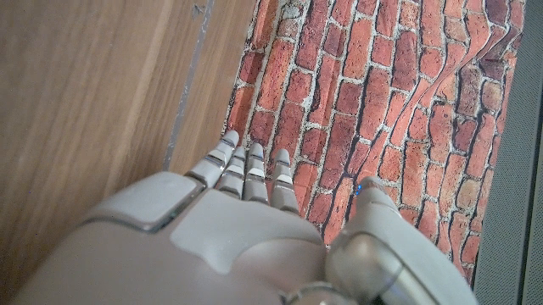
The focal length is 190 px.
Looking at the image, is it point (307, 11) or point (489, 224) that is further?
point (489, 224)

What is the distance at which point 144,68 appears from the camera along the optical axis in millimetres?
152

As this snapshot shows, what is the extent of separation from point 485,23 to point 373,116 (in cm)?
47.2

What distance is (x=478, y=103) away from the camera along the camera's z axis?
579 millimetres

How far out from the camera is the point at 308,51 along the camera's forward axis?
20.41 inches

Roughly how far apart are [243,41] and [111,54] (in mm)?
443

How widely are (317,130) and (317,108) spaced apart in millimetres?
55

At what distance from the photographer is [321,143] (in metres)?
0.491

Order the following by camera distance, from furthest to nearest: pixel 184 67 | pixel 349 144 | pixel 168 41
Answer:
pixel 349 144, pixel 184 67, pixel 168 41

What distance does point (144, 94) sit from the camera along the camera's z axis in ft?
0.522

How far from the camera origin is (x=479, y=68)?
0.592 meters

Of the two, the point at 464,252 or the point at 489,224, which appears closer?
the point at 464,252

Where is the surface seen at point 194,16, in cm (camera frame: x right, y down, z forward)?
(-9.0, -14.8, 21.1)

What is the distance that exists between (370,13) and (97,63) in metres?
0.679

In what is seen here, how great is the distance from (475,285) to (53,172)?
164.9cm

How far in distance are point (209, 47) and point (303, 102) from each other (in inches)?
11.33

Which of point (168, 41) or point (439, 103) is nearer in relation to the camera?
point (168, 41)

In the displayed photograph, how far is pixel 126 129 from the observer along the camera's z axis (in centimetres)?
14.8

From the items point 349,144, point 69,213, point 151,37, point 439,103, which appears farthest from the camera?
point 439,103

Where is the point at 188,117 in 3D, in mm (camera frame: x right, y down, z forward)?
(-119, -54, 262)

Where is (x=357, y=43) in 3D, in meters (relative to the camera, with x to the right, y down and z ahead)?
(0.235, -0.303, 0.534)

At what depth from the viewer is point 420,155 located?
1.845 feet

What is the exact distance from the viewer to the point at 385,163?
565mm
